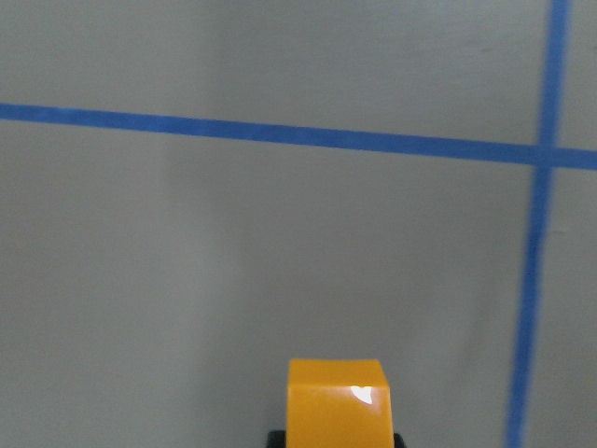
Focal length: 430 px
1. Check whether the distance from the camera to the surface at 229,313 is below 600 mm. Return a boolean.
True
2. What distance separates the surface at 234,164 from the surface at 277,386? Use millimetres. Answer in a sentence.
The surface at 234,164 and the surface at 277,386 are 133 mm apart.
3. Report the point-to-point distance between the surface at 125,337 and the surface at 536,363. Use millimetres. Answer in a sentence.
The surface at 125,337 and the surface at 536,363 are 238 mm apart.
4. Is the surface at 536,363 less than 100 mm away from where the picture was taken? Return a boolean.
False
